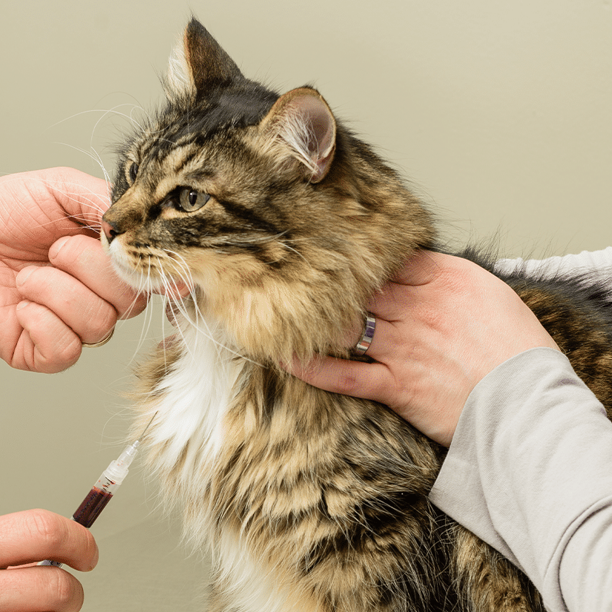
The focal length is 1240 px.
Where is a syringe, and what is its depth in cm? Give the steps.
Pixel: (105, 487)
Opposite edges: (49, 564), (153, 418)
Apparent span = sqrt((153 - 49)^2 + (564 - 418)^2) = 179 px
Physical span ≈ 7.5 cm
Distance from the camera = focal length * physical span / apparent span = 1240 * 7.5 / 179 = 52.0 cm
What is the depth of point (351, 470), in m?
0.504
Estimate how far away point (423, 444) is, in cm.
50.8
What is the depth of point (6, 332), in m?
0.546
